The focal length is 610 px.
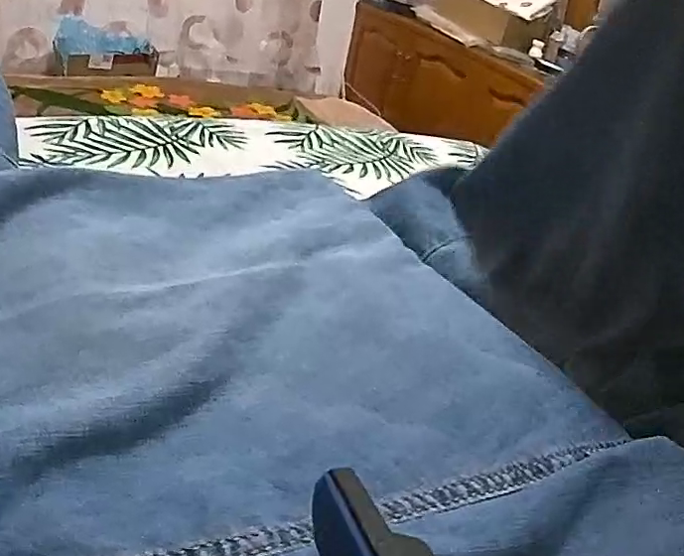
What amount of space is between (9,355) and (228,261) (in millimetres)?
95

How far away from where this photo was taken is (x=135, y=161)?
0.413 metres

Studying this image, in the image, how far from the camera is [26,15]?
1714 mm

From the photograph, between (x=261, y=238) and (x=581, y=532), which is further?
(x=261, y=238)

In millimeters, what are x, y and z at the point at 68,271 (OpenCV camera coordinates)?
(-92, -3, 194)

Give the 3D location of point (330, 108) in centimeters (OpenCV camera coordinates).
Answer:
(-1.6, -46.3, 166.0)

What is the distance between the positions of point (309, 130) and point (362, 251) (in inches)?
12.35

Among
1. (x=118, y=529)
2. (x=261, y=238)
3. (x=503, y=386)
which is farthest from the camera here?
(x=261, y=238)

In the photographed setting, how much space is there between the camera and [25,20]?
1.719 meters

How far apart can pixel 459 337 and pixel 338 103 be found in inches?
62.76

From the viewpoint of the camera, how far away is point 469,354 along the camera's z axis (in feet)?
0.740

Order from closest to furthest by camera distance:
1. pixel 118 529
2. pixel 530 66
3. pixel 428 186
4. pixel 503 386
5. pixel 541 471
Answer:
pixel 118 529
pixel 541 471
pixel 503 386
pixel 428 186
pixel 530 66

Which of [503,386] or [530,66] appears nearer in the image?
[503,386]

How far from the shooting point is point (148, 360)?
6.80 inches

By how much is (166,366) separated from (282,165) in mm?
324

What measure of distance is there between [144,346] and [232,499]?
0.190 ft

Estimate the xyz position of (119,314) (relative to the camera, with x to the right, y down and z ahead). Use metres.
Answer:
(-0.070, 0.011, 0.185)

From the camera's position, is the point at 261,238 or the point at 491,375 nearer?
the point at 491,375

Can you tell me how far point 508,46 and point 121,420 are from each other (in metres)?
1.985

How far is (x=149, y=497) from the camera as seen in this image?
13.9 centimetres

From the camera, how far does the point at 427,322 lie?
237mm

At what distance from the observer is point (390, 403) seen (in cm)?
19.4

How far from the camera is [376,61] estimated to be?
88.62 inches
